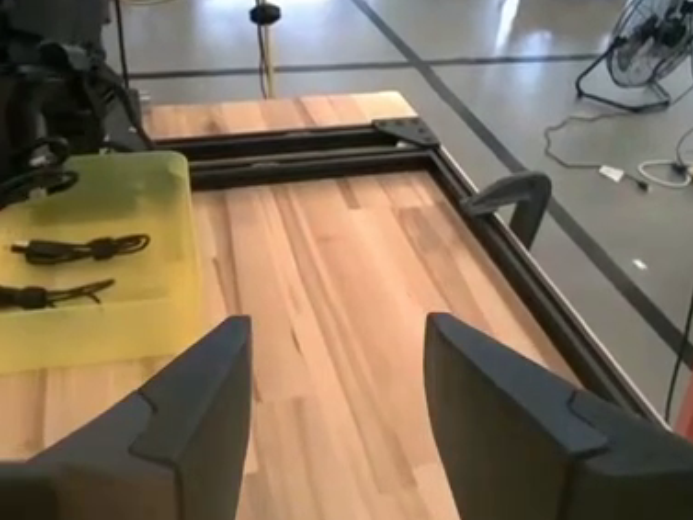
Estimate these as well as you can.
What depth would a depth sensor at the camera report for the point at (567, 133)? Use inches. Tell me briefly. The point at (567, 133) is at a depth of 101.1 in.
What depth would a depth sensor at the camera report for the point at (655, 41)? Use inches. Tell me briefly. Relative to the camera, the point at (655, 41) sits at a depth of 106.9 in.
Checking: how far is the point at (594, 179) from my camera right now? Use inches. Tell me briefly. The point at (594, 179) lies at roughly 91.1 in from the camera.
